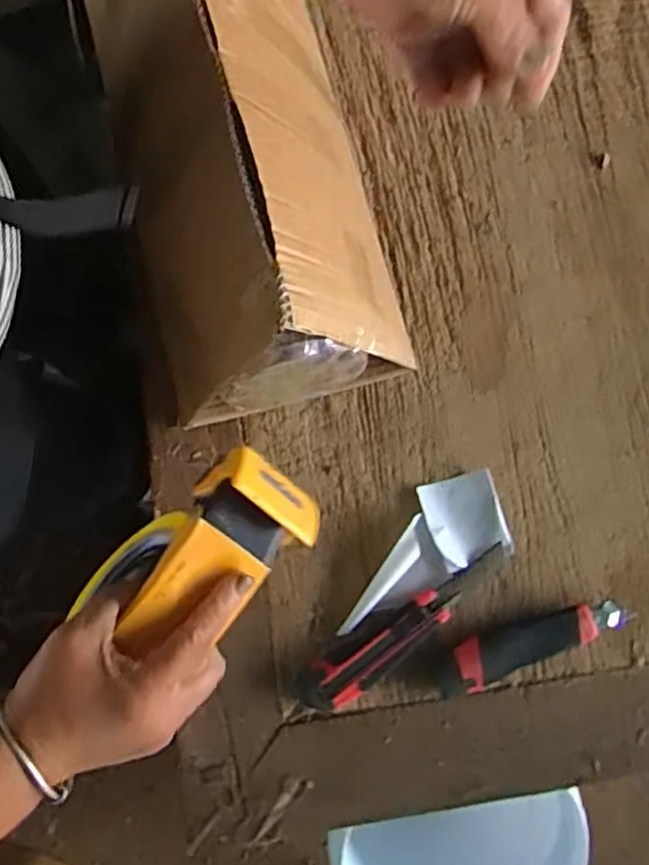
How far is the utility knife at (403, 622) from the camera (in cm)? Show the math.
Edges: (300, 702), (505, 549)
Actual size parallel to the image plane ~ 21.4 cm
Apparent size = sqrt((505 - 300)**2 + (702 - 549)**2) = 256 px
Focal length ~ 640 px
Distance from the camera = focal length * actual size / apparent size = 640 * 21.4 / 256 = 53.5 cm
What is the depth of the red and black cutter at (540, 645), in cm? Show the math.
Edges: (438, 686), (620, 606)
Actual size parallel to the image plane ~ 16.6 cm
Apparent size = sqrt((620 - 438)**2 + (686 - 606)**2) = 199 px
Distance from the camera = focal length * actual size / apparent size = 640 * 16.6 / 199 = 53.4 cm
